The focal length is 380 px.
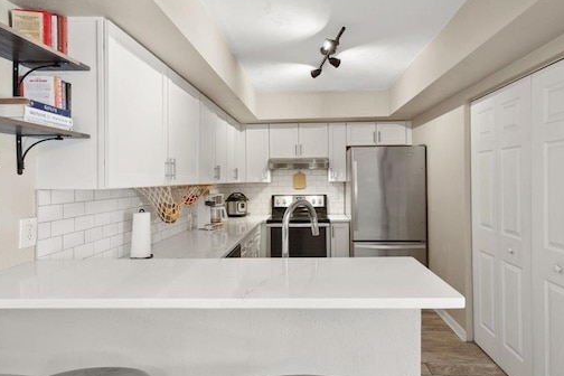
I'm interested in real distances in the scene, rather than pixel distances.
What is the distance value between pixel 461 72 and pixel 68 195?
2.51 meters

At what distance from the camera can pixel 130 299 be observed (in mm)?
1212

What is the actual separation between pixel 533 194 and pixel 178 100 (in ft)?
7.53

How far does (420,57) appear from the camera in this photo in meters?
3.08

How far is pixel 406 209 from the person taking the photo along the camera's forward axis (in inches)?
161

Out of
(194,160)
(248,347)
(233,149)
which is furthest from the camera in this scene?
(233,149)

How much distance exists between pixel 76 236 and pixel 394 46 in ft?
8.17

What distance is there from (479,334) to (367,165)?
1.90m

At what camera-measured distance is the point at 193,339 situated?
1549mm

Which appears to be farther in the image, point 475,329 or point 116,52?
point 475,329

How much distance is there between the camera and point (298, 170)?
5096mm

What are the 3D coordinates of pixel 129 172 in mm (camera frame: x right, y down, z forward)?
(-725, -74, 1860)

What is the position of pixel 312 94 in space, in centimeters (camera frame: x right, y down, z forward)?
(36, -108, 439)

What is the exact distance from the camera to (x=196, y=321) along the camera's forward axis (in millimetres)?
1546

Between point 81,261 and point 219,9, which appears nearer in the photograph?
point 81,261

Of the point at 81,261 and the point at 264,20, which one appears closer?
the point at 81,261

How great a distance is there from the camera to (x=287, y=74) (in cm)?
363

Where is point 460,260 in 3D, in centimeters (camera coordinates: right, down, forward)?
(154, 62, 326)

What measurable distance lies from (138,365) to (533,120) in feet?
8.03

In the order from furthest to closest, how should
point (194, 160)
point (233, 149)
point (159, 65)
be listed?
point (233, 149)
point (194, 160)
point (159, 65)

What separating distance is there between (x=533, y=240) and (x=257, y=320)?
1.80 m

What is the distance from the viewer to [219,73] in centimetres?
261

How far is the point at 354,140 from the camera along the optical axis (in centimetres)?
469
